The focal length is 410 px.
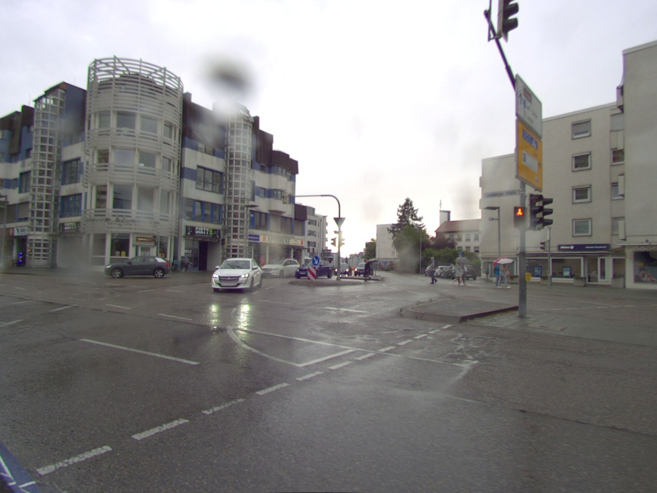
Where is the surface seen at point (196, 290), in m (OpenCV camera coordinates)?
(-6.26, 2.03, 19.31)

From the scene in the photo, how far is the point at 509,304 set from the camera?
1432 centimetres

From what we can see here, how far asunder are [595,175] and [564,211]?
140 inches

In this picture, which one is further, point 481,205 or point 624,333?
point 481,205

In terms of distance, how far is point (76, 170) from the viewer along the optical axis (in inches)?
1545

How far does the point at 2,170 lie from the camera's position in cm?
4648

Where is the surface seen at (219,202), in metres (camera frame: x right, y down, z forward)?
(-11.62, -4.51, 43.27)

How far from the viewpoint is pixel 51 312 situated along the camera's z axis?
10.9 metres

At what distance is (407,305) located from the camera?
13781 mm

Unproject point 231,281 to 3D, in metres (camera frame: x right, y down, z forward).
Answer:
(-4.16, 1.44, 17.43)

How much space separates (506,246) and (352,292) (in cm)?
3580

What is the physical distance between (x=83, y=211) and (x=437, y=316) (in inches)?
1381

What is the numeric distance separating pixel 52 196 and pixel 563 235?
4769cm

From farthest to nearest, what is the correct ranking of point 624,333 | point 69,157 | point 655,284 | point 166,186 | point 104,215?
point 69,157 > point 166,186 > point 104,215 > point 655,284 > point 624,333

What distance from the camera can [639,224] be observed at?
25.1 m

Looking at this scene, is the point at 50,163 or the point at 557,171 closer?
the point at 557,171

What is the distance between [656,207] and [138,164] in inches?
1453

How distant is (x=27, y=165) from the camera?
1763 inches

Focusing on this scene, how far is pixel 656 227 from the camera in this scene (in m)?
24.5

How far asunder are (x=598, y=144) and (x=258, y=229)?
35.4 m

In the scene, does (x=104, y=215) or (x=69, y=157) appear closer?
(x=104, y=215)

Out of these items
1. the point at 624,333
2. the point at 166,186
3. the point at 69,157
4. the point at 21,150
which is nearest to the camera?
the point at 624,333

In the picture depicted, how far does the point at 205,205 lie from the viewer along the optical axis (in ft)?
138
